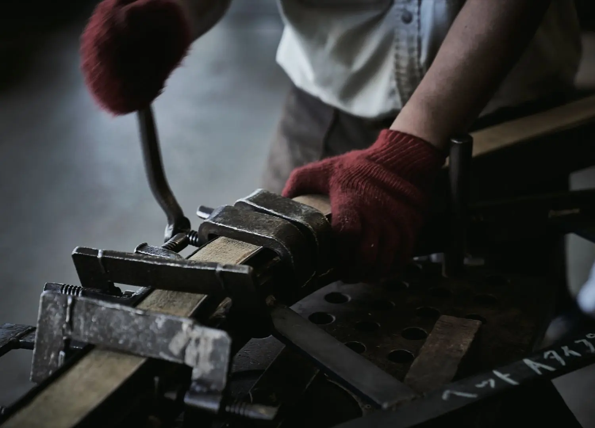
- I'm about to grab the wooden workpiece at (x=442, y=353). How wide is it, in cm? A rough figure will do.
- 4 cm
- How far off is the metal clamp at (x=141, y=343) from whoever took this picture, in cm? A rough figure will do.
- 87 cm
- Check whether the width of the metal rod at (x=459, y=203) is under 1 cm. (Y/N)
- N
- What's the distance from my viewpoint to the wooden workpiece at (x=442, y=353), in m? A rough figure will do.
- 0.98 m
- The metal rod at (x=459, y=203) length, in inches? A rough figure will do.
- 6 in
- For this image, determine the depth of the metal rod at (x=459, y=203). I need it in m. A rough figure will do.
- 1.14 m
